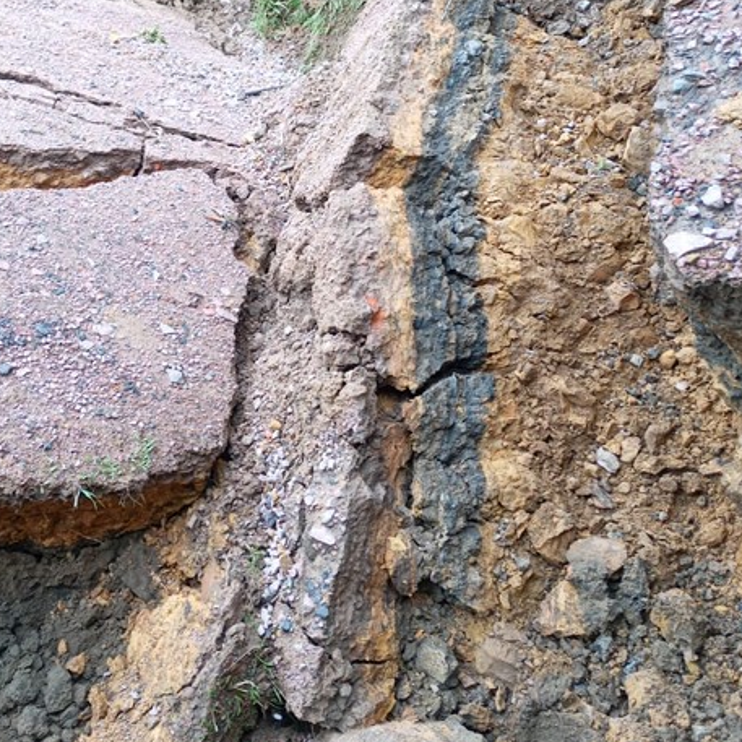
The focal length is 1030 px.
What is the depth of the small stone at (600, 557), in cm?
187.9
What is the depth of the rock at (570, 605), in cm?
185.7
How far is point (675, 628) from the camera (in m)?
1.792
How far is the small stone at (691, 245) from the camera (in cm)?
159.7
